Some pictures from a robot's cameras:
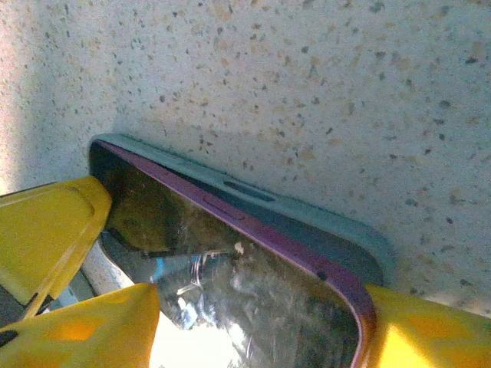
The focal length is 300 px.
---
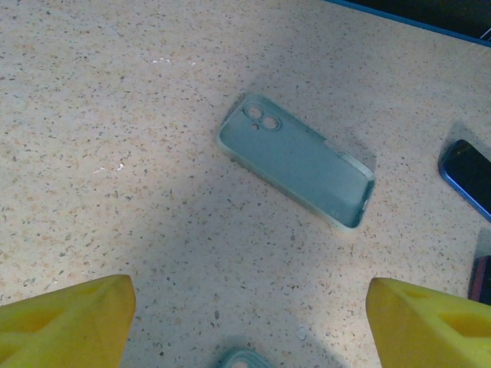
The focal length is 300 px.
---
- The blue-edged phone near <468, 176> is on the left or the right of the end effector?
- right
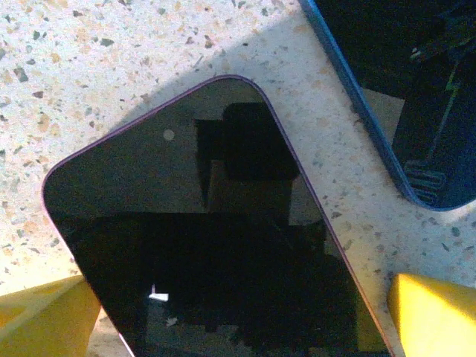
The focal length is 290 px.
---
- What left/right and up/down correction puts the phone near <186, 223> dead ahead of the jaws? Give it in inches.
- left 1 inch, up 1 inch
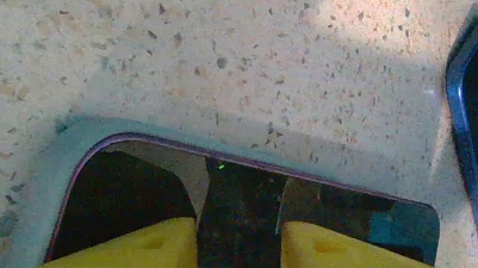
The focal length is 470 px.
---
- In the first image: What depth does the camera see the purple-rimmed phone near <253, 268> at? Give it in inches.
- ~4 inches
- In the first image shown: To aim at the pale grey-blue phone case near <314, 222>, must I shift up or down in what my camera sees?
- up
